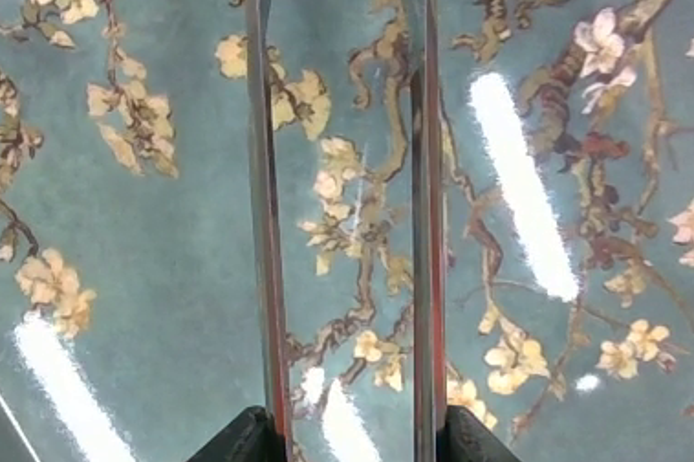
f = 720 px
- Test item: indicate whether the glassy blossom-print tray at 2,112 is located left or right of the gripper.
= left
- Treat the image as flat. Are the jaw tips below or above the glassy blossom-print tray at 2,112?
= below
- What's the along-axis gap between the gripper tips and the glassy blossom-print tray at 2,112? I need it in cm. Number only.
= 8.7
